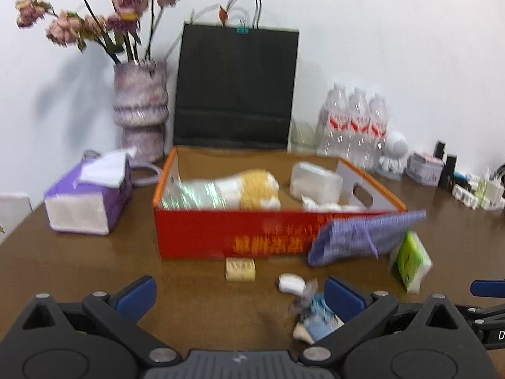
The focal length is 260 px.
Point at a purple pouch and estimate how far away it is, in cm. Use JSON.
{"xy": [366, 235], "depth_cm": 26.4}
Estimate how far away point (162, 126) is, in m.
0.579
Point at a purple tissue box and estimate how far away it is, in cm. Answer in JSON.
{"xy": [89, 198], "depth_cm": 29.7}
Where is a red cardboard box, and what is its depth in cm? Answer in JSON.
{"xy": [207, 234], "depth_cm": 28.2}
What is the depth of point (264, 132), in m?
0.551
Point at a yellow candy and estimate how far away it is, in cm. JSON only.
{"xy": [241, 269], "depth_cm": 28.0}
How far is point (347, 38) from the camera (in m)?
0.538
